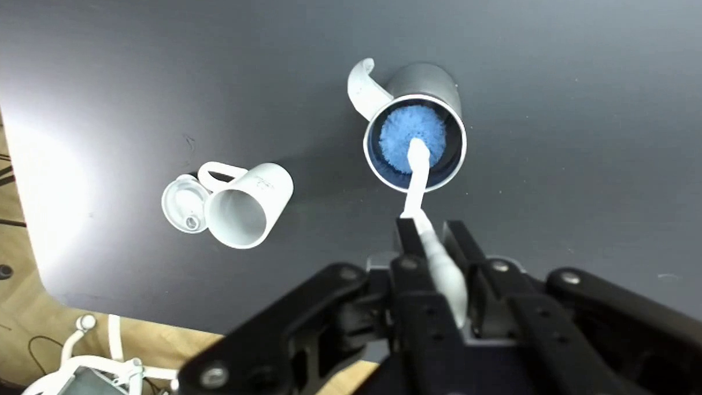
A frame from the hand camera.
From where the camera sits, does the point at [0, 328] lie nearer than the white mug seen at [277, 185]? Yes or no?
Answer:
No
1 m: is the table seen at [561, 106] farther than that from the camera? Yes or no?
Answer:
No
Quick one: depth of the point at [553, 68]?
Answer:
0.518 m
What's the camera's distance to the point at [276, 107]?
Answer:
0.597 m
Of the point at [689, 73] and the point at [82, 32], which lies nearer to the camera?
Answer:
The point at [689, 73]
